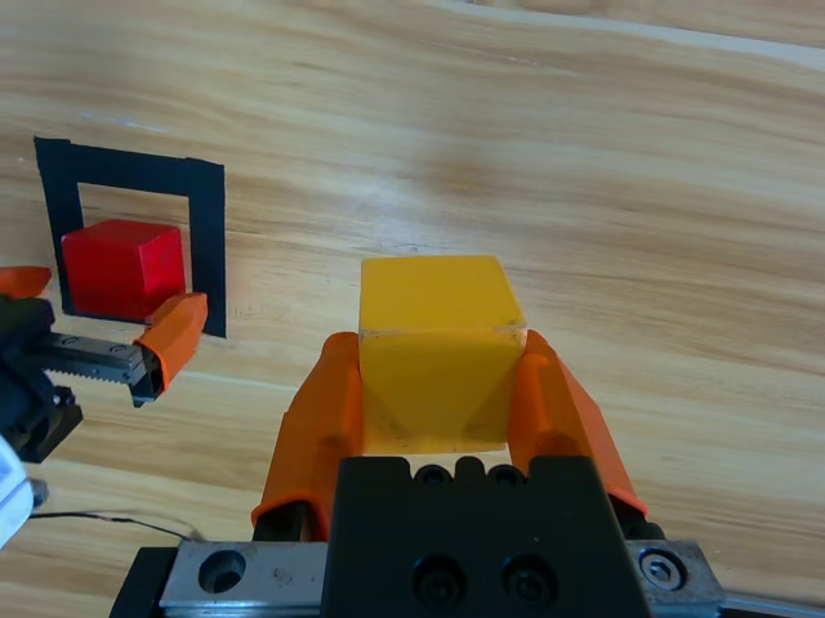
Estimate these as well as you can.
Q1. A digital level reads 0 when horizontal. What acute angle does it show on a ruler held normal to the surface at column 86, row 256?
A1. 87 degrees

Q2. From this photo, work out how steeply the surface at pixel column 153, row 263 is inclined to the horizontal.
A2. 89 degrees

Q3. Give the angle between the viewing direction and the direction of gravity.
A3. 23 degrees

